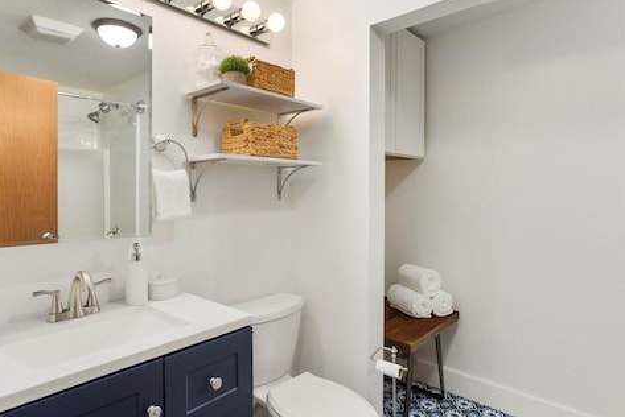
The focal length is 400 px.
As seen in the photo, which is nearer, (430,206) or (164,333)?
(164,333)

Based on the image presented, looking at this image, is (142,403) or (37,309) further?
(37,309)

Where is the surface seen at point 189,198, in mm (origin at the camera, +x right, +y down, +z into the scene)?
(-494, -41, 1561)

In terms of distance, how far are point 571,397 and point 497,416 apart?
0.38 metres

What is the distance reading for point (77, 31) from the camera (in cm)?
130

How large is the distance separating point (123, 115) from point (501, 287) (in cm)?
212

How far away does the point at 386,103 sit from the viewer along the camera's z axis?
2.17 metres

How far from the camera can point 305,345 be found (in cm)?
209

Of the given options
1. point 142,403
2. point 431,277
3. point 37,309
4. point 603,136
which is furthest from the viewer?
point 431,277

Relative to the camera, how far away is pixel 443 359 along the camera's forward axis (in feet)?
8.37

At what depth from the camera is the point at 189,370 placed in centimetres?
112

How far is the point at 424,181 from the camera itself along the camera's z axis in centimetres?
256

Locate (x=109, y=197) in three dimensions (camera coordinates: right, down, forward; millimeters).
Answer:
(-735, -42, 1390)

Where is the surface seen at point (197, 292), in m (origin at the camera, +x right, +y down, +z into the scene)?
(-0.50, 0.36, 1.72)

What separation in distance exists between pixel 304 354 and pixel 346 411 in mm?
556

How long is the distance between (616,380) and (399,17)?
198 cm

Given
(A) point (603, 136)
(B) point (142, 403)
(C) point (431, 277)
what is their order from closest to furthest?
(B) point (142, 403)
(A) point (603, 136)
(C) point (431, 277)

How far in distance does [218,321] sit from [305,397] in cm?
64

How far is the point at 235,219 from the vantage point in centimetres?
186

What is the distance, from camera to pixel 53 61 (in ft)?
4.08

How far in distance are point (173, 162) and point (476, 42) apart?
6.12 feet

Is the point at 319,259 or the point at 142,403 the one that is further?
the point at 319,259

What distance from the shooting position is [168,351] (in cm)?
107
